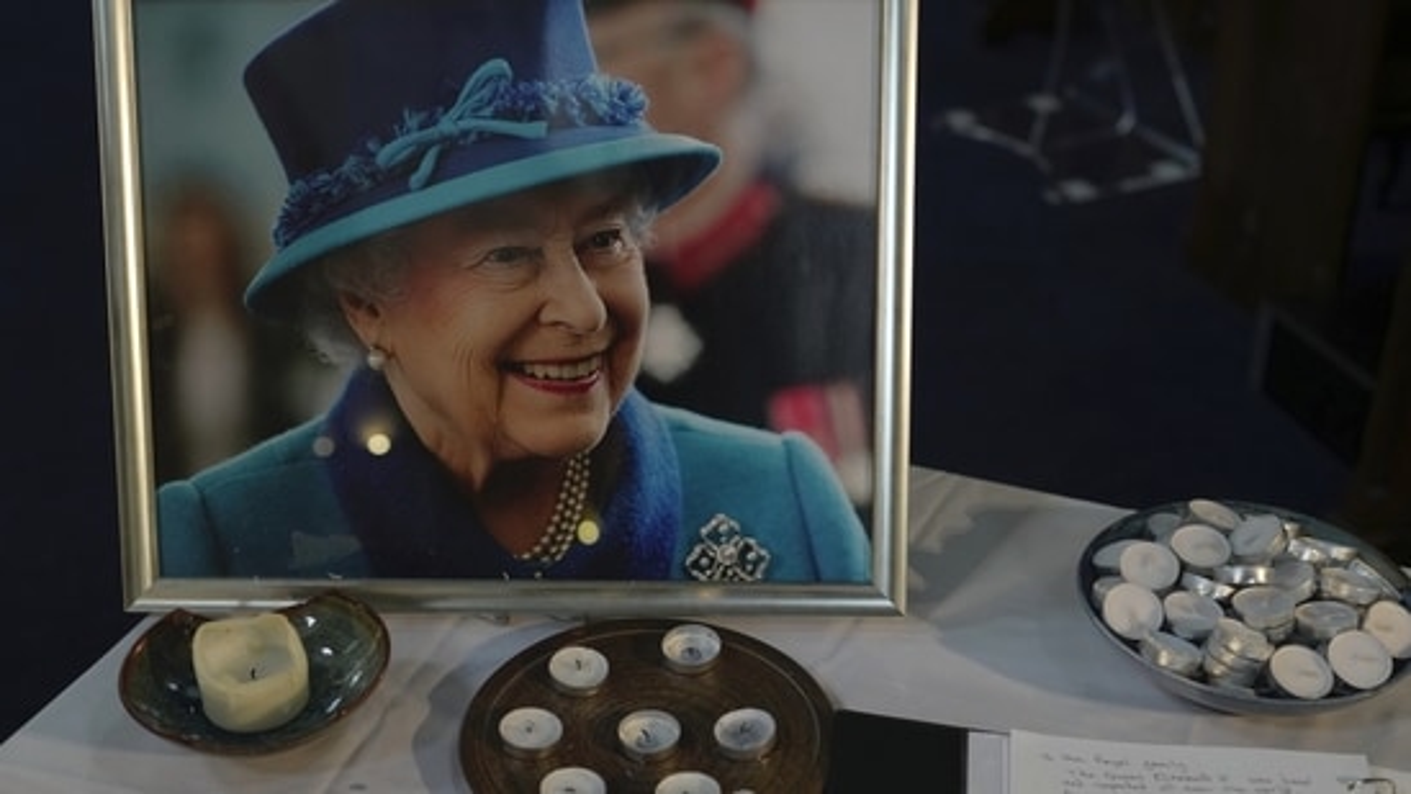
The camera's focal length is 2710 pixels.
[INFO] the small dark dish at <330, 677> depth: 1.69 m
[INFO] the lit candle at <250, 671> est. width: 0.07 m
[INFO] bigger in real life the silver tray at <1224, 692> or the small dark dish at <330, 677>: The silver tray
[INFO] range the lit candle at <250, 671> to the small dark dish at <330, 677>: 0.05 m
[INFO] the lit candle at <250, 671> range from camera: 1.66 m
